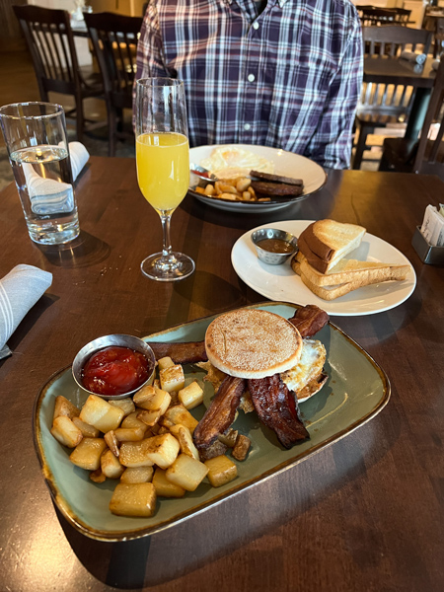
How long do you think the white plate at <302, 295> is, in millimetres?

180 millimetres

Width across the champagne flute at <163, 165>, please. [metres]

0.050 metres

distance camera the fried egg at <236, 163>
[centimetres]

77.1 centimetres

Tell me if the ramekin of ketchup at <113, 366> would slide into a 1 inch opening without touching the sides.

nope

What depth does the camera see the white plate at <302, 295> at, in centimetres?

54.4 centimetres

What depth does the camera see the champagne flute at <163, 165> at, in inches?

21.3 inches

